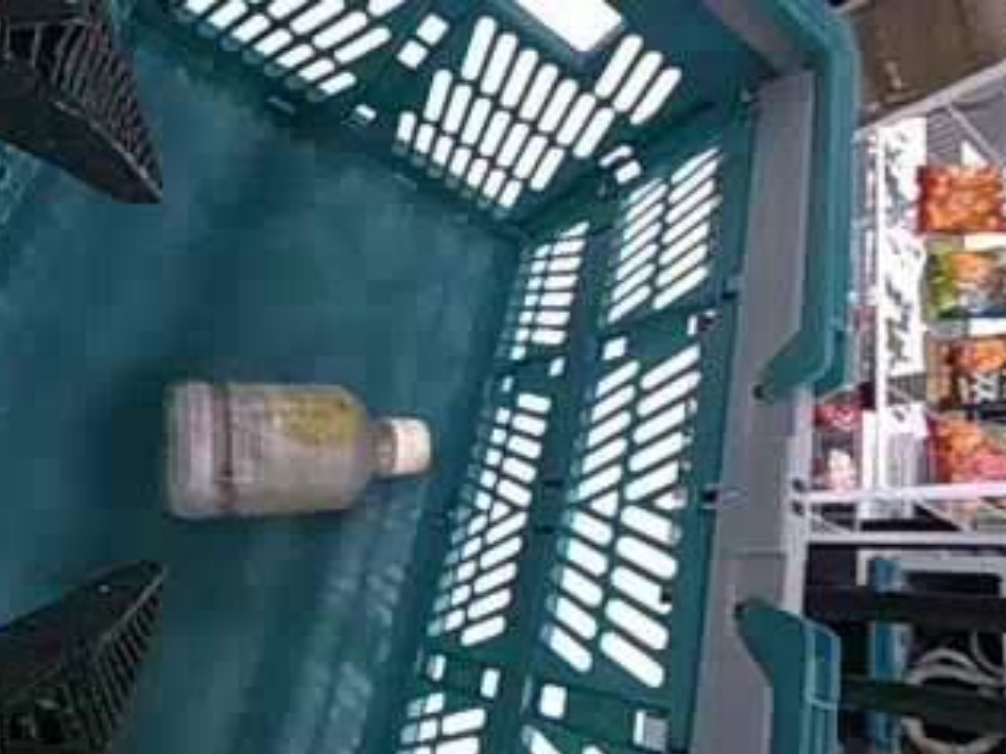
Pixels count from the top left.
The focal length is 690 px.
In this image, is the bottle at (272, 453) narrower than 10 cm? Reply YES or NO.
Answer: YES
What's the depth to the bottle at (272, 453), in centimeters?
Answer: Depth: 34.0 cm.
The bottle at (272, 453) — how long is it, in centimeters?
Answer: close to 14.5 cm
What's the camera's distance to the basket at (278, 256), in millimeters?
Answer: I'd say 414 mm.
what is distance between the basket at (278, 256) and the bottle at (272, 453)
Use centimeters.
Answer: The distance is about 13.3 cm.
